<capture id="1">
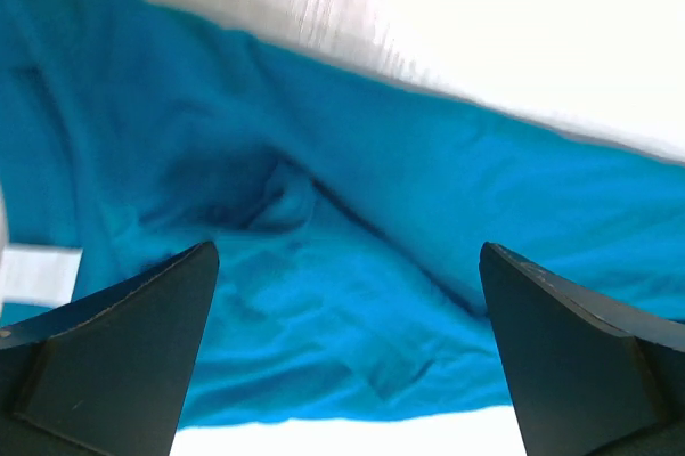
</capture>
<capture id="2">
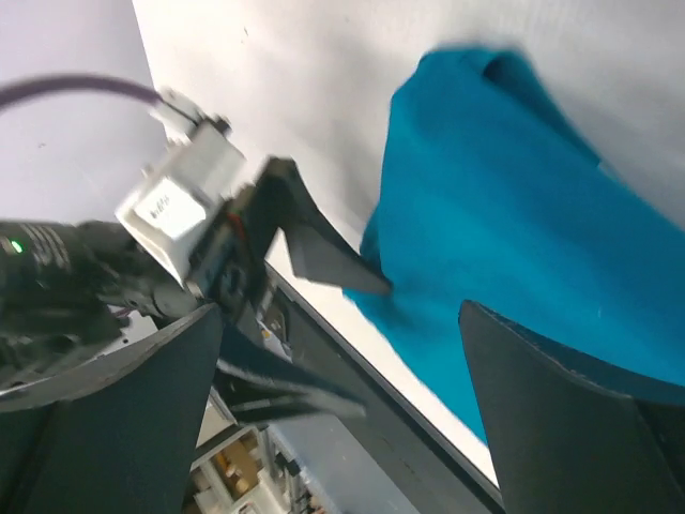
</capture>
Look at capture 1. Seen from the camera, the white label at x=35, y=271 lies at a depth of 162 millimeters.
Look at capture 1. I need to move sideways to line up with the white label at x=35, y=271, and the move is 114 millimeters left.
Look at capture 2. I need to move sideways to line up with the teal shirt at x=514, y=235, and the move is 84 millimeters right.
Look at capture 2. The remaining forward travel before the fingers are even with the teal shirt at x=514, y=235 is 54 millimeters.
